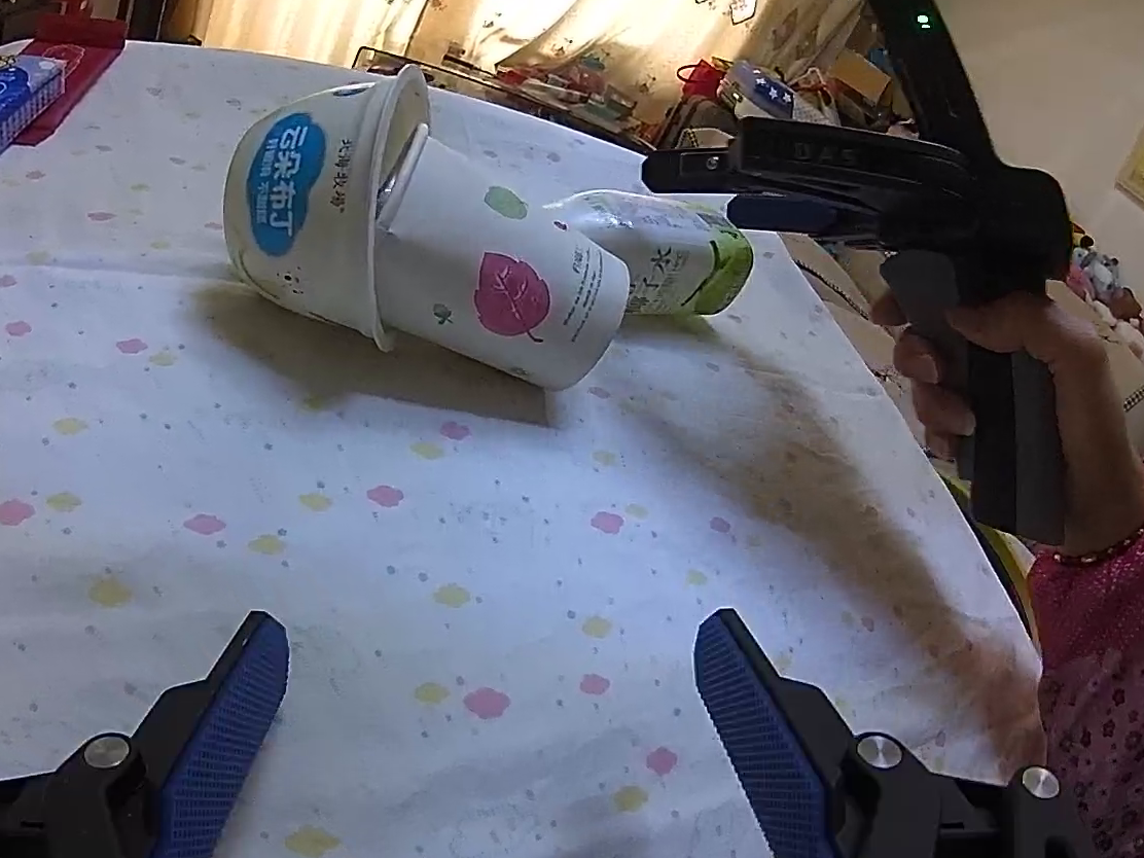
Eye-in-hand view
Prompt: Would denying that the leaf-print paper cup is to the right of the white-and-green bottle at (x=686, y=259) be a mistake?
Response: no

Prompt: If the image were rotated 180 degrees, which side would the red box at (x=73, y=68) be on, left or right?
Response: right

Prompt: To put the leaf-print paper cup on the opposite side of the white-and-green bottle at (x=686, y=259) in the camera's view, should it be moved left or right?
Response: right

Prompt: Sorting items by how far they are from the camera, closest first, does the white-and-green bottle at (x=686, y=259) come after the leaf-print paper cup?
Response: yes

